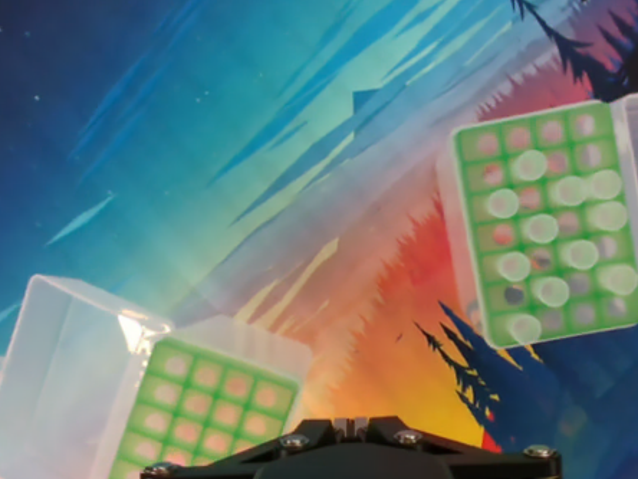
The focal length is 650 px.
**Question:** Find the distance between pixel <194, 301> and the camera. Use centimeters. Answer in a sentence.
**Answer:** From the lens, pixel <194, 301> is about 50.2 centimeters away.

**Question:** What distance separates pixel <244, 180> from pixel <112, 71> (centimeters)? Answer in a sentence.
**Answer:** The 3D distance between pixel <244, 180> and pixel <112, 71> comes to 12.8 centimeters.

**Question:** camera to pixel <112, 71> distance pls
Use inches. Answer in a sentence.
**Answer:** Measured from the camera, pixel <112, 71> is 19.8 inches away.

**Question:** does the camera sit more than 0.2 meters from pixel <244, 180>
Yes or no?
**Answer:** Yes.

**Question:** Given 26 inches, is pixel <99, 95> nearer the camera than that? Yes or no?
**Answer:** Yes.

